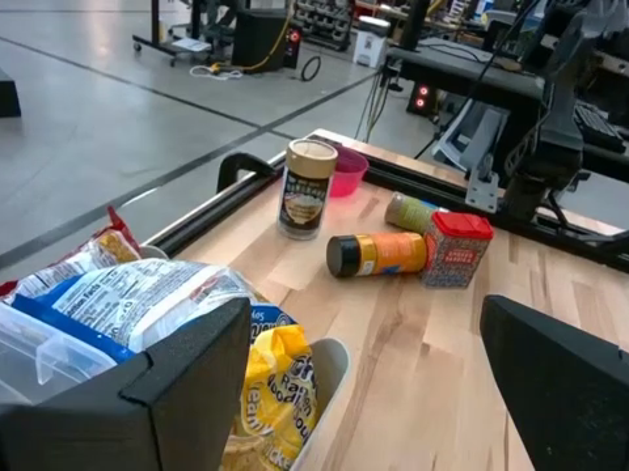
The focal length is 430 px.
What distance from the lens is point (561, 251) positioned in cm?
63.4

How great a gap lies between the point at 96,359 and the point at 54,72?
378.5cm

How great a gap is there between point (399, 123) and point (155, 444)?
3.884 meters

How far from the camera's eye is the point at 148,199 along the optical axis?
6.774 ft

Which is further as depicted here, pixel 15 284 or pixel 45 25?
pixel 45 25

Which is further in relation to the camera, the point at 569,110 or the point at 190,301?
the point at 569,110

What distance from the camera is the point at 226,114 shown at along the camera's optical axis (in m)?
3.195

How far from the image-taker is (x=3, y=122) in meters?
2.429

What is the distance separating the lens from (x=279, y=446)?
0.229 meters

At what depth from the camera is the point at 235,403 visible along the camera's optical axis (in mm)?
94

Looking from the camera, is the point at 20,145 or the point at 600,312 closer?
the point at 600,312

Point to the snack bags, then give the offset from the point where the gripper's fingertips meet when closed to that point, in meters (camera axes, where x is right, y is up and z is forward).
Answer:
[148,308], offset (-0.108, -0.021, 0.136)

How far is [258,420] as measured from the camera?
0.223 meters

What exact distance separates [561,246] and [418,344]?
1.214ft

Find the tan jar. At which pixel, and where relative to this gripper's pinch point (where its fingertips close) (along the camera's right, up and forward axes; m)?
(308, 186), offset (-0.020, 0.077, 0.382)

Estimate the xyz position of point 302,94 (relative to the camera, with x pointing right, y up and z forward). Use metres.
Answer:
(-0.113, 1.320, 3.995)

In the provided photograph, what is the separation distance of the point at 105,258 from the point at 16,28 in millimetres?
4871

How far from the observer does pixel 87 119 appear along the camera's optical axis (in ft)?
8.765

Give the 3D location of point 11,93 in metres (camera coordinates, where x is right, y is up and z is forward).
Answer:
(-1.714, 0.805, 2.445)
